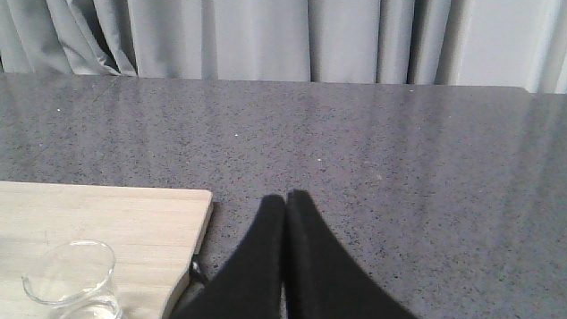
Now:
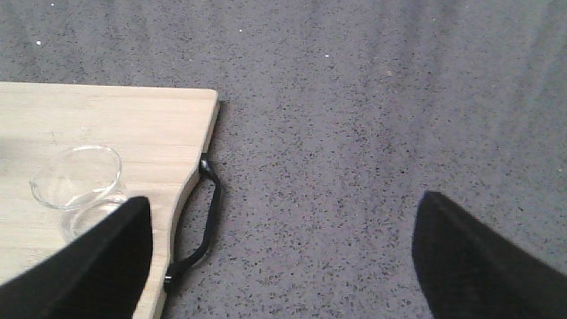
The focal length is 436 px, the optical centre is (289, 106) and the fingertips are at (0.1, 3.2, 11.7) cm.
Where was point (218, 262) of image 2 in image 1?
out of view
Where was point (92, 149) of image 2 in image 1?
[87, 245]
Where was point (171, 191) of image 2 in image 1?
[160, 293]
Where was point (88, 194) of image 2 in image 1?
[78, 293]
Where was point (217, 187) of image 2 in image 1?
[207, 290]
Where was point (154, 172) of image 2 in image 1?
[144, 273]
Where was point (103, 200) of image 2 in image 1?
[91, 300]
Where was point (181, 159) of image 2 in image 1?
[172, 260]
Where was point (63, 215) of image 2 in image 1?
[49, 315]
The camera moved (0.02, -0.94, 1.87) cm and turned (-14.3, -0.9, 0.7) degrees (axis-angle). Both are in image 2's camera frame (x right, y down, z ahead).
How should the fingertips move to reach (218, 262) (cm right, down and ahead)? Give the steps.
Match in image 1: out of view, so can't triangulate
Depth by eye ≈ 30.0 cm
Right of the camera ≈ -4.8 cm
Down from the camera ≈ 10.6 cm
From the fingertips = (right, down, depth) − fingertips = (-4.8, 10.6, 30.0) − (0.1, 3.2, 11.7) = (-4.9, 7.4, 18.3) cm
Between the fingers? no
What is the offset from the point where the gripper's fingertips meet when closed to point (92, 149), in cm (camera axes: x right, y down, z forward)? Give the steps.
Match in image 1: (87, 245)
Lens distortion: small, but there's too little parallax to triangulate reliably
Depth by eye ≈ 30.1 cm
Right of the camera = (x − centre x) × depth / focal length = (92 − 289) × 30.1 / 436 = -13.6 cm
Down from the camera = (y − centre y) × depth / focal length = (149 − 106) × 30.1 / 436 = 3.0 cm
From the fingertips = (right, down, depth) − fingertips = (-13.6, 3.0, 30.1) − (0.1, 3.2, 11.7) = (-13.7, -0.2, 18.4) cm
Between the fingers? no
